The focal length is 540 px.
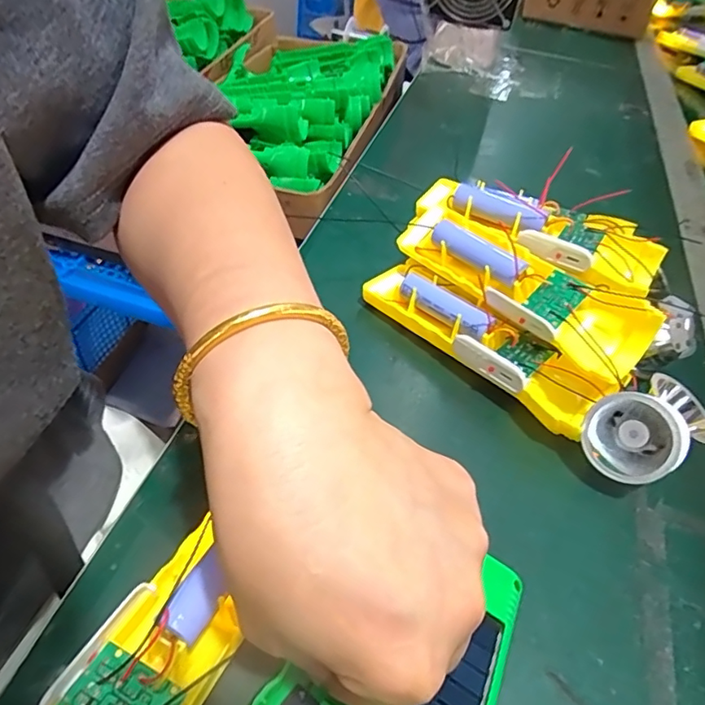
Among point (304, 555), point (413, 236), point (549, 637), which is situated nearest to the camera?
point (304, 555)

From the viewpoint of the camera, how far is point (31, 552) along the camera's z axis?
0.270 metres

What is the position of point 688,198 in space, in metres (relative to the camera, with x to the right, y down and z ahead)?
(0.336, -0.154, 0.540)

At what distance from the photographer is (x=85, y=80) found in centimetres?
20.8

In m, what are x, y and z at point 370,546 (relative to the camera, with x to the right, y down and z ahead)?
(0.005, 0.052, 0.146)

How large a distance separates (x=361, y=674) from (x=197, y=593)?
8.5 cm

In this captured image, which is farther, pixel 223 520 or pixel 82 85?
pixel 82 85

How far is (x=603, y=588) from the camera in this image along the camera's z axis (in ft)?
0.828

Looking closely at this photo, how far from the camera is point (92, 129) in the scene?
0.220 m

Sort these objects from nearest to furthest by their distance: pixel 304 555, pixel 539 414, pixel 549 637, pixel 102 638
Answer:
1. pixel 304 555
2. pixel 102 638
3. pixel 549 637
4. pixel 539 414

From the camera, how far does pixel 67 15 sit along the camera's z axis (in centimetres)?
19.6

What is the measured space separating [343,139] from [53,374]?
0.402 meters

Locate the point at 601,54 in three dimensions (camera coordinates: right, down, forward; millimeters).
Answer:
(379, -454, 824)

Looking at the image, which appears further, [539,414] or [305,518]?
[539,414]

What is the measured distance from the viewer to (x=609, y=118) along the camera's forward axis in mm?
644

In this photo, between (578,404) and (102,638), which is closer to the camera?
(102,638)

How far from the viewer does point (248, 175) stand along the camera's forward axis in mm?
252

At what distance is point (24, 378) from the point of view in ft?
0.785

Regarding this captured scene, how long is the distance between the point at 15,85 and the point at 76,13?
0.116 ft

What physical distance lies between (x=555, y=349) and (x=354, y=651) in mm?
227

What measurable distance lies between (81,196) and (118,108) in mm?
40

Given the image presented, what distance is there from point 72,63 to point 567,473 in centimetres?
29.7

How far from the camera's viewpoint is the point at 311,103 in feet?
1.789
